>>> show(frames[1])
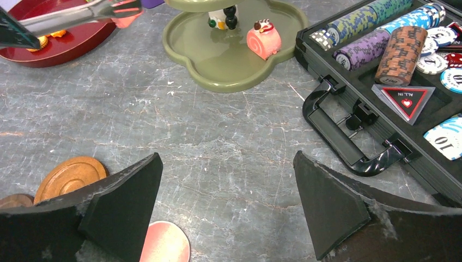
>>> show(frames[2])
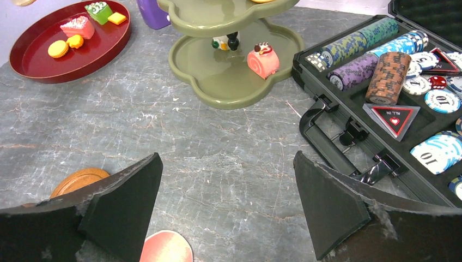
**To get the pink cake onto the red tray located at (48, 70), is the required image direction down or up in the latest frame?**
down

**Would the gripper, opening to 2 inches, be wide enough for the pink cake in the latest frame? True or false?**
false

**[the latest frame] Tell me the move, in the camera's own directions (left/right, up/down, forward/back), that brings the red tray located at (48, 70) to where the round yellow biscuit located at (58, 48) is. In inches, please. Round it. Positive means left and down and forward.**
[0, -2, 1]

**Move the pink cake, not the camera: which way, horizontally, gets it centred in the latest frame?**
right

